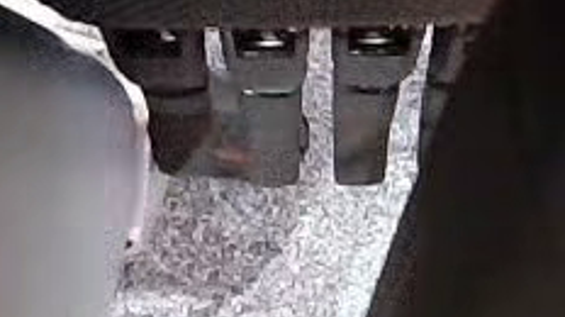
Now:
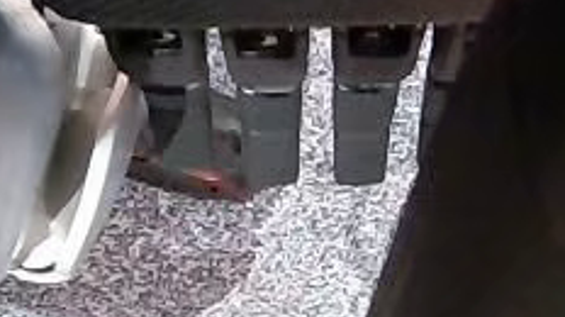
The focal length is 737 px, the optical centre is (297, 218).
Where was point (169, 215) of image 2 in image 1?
[222, 200]
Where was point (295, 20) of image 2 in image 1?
on the gripper
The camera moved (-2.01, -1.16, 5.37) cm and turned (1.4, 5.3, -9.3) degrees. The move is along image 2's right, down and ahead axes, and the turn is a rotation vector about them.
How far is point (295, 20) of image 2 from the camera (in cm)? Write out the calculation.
In image 1: it moves with the camera, so can't triangulate
Depth by eye: about 8.3 cm
